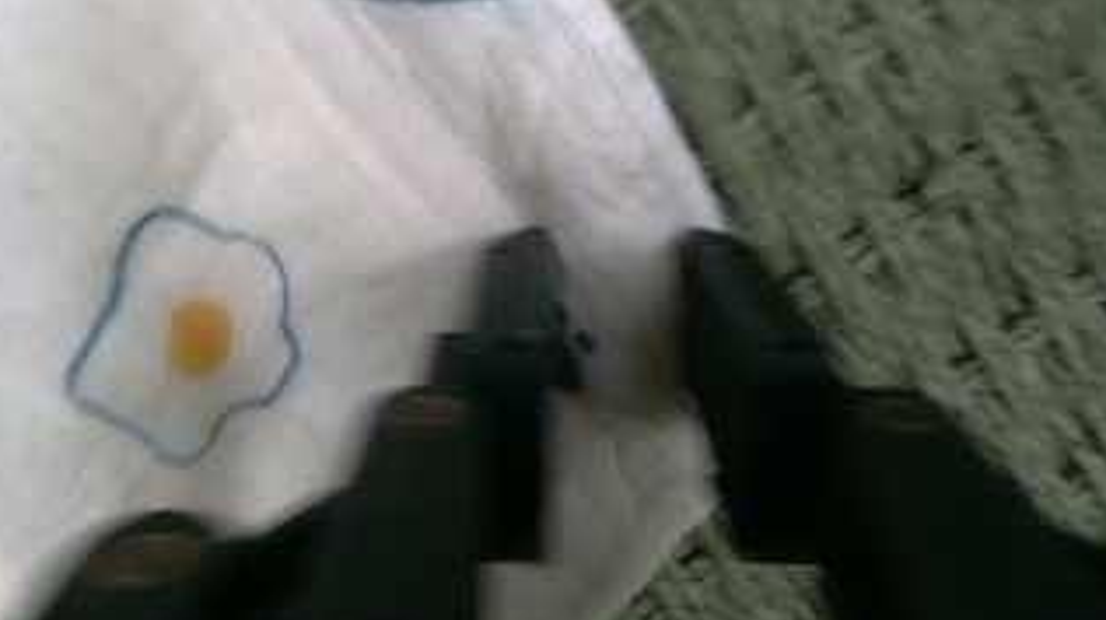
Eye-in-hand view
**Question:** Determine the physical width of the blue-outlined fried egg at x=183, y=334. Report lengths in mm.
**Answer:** 25mm

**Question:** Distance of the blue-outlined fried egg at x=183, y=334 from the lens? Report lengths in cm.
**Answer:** 9.8cm

